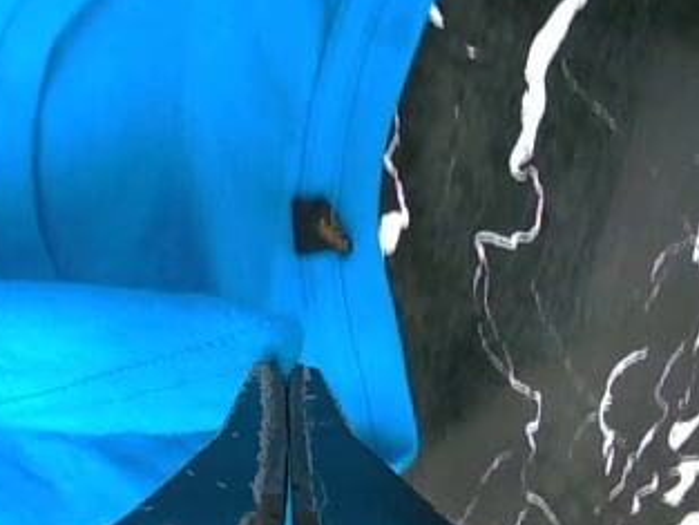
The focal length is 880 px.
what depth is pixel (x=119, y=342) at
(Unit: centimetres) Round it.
20
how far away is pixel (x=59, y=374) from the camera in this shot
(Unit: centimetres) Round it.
20
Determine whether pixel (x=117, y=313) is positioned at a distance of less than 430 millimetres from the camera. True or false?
True.
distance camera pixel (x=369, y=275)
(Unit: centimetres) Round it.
25
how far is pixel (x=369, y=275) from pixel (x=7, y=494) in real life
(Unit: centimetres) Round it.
12
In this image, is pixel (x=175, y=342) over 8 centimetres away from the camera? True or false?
True.
